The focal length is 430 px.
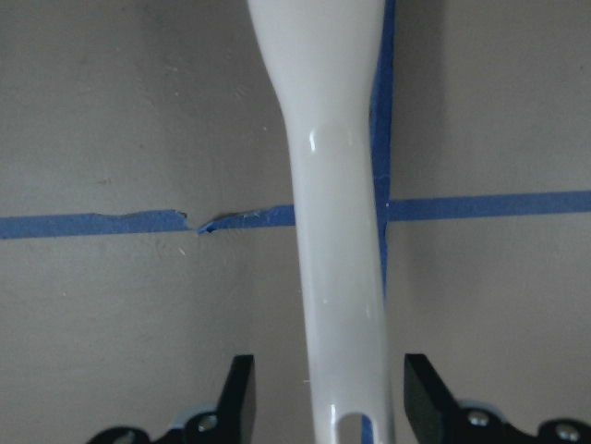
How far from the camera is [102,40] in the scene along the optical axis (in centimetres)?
16.0

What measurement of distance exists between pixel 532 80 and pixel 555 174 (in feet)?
0.14

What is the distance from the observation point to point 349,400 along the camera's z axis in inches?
4.71

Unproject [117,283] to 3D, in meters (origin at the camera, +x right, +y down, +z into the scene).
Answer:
(-0.085, 0.030, 0.197)

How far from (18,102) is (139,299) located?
0.318ft

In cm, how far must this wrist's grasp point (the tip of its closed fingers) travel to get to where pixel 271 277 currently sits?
5.6

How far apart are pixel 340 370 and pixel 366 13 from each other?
9.7 centimetres

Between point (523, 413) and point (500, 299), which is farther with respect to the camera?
point (523, 413)

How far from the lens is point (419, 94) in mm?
169

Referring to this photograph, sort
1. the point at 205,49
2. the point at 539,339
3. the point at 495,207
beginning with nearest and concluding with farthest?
the point at 205,49 → the point at 495,207 → the point at 539,339

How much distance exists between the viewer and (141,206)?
18.4 cm

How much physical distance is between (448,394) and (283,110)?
0.311ft

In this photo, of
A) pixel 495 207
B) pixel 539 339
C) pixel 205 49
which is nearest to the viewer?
pixel 205 49

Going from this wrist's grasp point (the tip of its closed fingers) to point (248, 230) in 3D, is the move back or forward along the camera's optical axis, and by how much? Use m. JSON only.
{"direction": "forward", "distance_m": 0.029}

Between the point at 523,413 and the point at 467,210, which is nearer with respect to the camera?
the point at 467,210

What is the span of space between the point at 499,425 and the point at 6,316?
0.699ft

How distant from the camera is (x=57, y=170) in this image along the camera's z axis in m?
0.18

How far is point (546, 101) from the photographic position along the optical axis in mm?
172

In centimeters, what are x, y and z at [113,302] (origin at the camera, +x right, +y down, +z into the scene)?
(-8.8, 3.9, 20.0)

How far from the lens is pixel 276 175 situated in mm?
180

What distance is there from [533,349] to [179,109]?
20.3 centimetres

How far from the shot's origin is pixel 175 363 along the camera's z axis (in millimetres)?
214

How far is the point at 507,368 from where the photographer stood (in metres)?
0.22

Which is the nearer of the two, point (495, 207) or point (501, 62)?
point (501, 62)

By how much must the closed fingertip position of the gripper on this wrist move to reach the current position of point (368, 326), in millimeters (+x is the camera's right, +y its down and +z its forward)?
(8, -30, -41)

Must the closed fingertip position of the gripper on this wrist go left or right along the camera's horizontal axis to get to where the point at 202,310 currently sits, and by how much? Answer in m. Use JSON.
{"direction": "left", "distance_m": 0.057}

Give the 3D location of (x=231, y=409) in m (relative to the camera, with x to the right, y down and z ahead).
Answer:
(-0.019, 0.053, 0.118)
